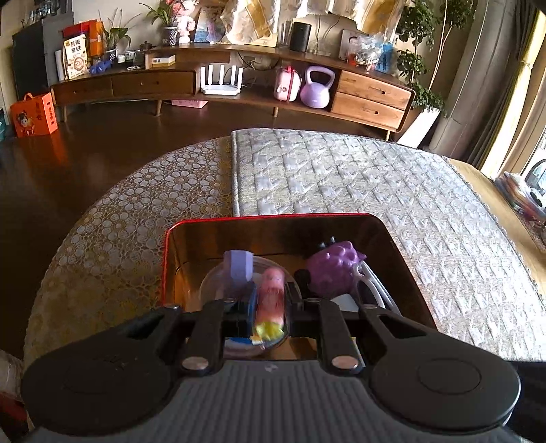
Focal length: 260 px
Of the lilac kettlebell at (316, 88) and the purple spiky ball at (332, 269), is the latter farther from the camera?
No
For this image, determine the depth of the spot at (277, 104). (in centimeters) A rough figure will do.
Looks like 144 cm.
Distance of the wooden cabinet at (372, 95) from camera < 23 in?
No
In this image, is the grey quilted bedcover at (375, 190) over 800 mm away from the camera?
No
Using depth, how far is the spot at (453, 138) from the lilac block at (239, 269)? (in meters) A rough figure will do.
That's roughly 1.98 m.
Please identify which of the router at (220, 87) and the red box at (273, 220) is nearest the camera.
Going with the red box.
